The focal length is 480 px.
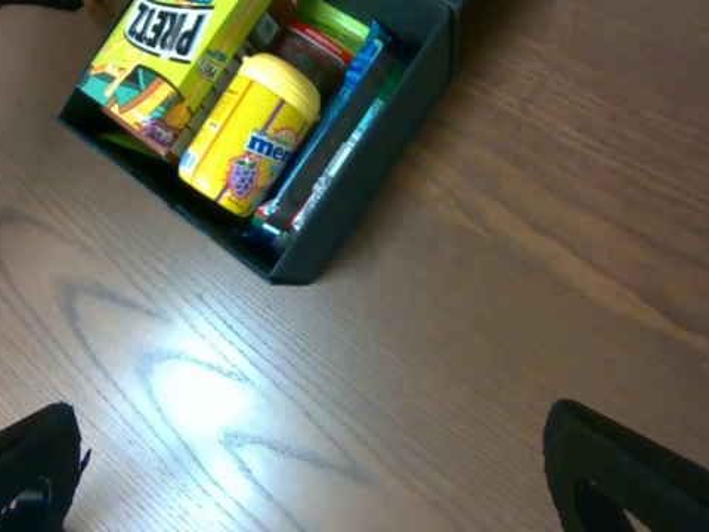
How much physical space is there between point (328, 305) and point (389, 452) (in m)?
0.109

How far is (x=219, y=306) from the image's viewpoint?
0.360 meters

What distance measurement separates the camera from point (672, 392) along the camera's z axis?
30.3 centimetres

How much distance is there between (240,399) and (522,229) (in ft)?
0.761

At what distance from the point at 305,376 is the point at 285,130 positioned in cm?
17.1

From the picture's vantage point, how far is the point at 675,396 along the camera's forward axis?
0.993ft

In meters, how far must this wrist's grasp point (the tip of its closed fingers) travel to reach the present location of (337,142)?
0.221

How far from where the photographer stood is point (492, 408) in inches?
12.62

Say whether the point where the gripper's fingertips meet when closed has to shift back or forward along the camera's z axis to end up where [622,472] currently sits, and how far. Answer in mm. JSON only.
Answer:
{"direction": "back", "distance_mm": 22}

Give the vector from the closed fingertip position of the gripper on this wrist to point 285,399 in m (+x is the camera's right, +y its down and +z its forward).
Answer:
(-0.040, 0.063, 0.252)

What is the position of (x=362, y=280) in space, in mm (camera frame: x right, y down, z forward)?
(5, 10, 342)

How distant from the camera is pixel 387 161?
1.065 feet

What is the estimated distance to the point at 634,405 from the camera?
0.306 meters

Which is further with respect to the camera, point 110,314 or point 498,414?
point 110,314

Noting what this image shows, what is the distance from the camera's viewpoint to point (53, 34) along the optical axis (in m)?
0.406

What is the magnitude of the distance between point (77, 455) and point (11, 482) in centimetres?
2.0

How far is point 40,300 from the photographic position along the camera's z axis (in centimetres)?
39.1

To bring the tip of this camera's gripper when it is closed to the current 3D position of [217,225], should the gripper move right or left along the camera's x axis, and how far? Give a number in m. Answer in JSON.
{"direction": "left", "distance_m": 0.081}

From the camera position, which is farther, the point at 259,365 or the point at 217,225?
the point at 259,365

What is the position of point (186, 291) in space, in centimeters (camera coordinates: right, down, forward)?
(-13.2, 2.0, 36.6)

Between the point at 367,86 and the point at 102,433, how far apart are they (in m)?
0.335

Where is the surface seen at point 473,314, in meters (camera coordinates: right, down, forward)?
(0.077, 0.032, 0.327)

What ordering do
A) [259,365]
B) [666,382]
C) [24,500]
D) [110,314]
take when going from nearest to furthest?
1. [24,500]
2. [666,382]
3. [259,365]
4. [110,314]

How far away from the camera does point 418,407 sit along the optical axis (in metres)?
0.329

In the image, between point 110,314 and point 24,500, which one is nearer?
point 24,500

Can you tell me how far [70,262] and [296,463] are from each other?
0.253 m

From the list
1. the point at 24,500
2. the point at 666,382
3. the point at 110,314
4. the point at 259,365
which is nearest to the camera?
the point at 24,500
